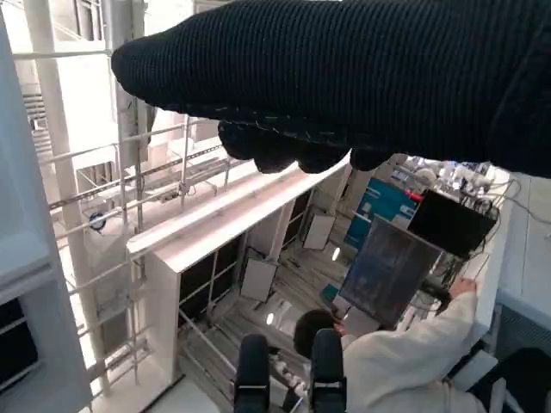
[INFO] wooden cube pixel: wooden cube not found
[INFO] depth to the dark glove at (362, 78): 0.06 m
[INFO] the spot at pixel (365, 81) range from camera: 0.06 m
